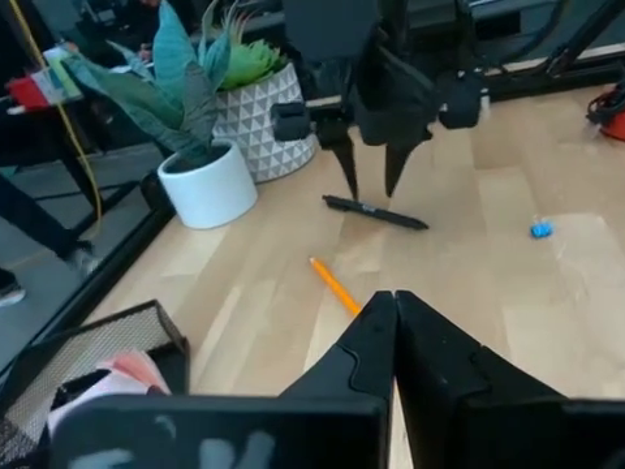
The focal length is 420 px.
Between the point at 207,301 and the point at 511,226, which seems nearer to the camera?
the point at 511,226

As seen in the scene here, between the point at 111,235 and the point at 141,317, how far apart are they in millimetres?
2551

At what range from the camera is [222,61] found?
47.5 cm

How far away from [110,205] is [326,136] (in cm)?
304.9

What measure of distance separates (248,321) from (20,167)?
189.19 inches

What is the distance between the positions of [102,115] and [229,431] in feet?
13.739

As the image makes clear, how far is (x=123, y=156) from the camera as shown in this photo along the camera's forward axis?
3.887 metres

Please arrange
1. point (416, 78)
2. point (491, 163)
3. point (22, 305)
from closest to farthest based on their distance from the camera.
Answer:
point (416, 78)
point (491, 163)
point (22, 305)

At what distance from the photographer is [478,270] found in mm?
333

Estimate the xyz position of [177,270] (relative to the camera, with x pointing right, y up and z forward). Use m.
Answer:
(-0.143, -0.038, 0.462)

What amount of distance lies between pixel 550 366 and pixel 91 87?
0.508 metres

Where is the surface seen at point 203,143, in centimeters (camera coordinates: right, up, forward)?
(-12.7, 10.6, 50.8)

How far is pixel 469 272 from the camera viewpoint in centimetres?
33.3

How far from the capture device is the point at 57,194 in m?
3.515

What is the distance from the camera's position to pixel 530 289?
0.301 meters

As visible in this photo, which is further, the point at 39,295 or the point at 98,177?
the point at 98,177

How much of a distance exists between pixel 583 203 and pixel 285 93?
36.6 cm

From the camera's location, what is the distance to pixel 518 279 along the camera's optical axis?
1.021 ft

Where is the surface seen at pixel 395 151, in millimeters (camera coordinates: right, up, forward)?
(79, 79, 398)

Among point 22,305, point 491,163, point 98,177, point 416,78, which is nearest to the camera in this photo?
point 416,78

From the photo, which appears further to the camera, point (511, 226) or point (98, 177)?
point (98, 177)

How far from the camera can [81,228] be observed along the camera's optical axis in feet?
9.293

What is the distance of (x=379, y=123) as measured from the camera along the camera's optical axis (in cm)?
32.3
